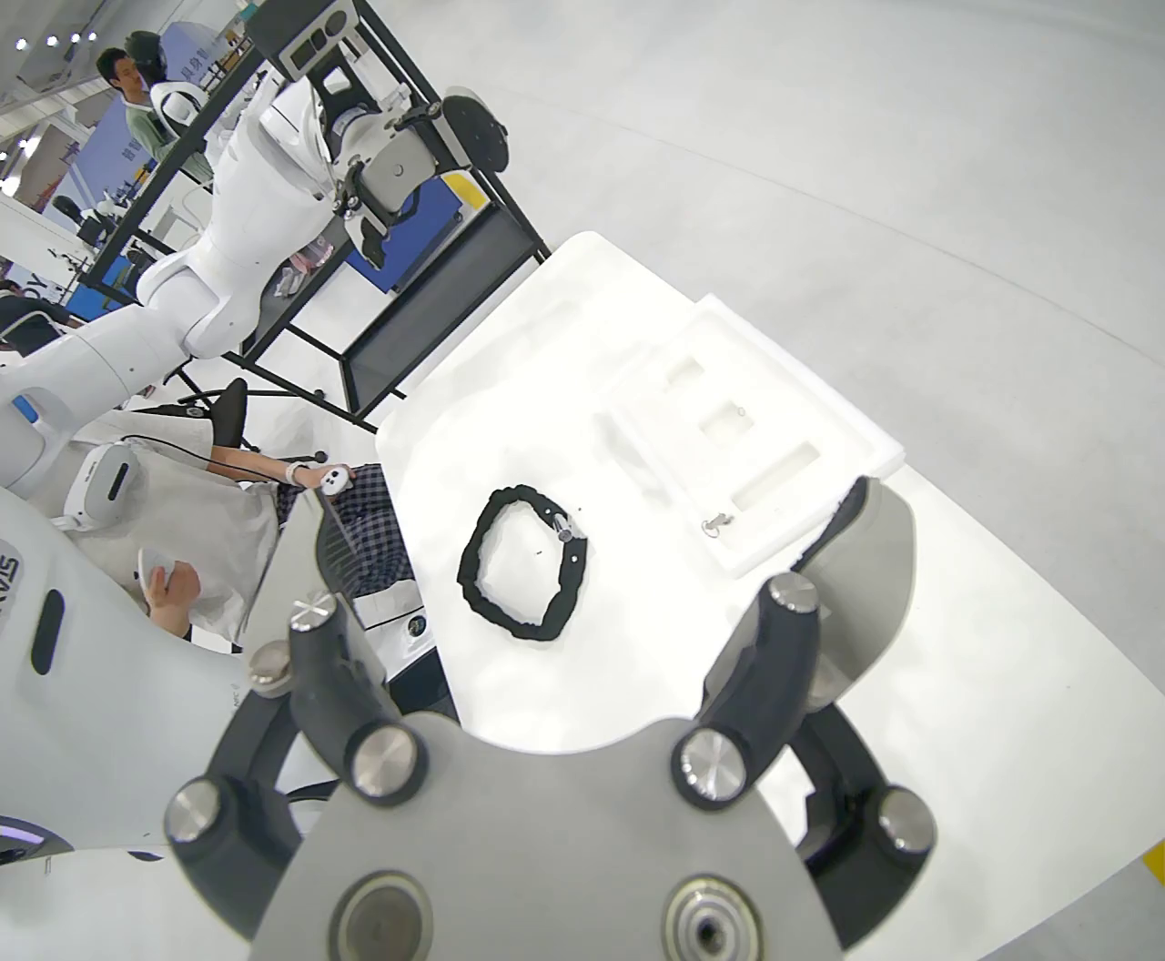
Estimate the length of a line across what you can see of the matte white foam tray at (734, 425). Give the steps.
Physical size ≈ 20.5 cm
Opposite edges: (663, 485), (813, 374)
Size in the image = √((813 - 663)² + (485 - 374)²) = 187 px
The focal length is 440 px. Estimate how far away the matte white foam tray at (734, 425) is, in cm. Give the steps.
Depth = focal length · physical size / size in the image = 440 · 20.5 / 187 = 48.2 cm
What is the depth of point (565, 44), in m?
2.57
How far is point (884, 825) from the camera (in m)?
0.06
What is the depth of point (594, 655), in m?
0.51
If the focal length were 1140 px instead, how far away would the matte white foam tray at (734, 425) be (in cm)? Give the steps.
Depth = focal length · physical size / size in the image = 1140 · 20.5 / 187 = 125.0 cm
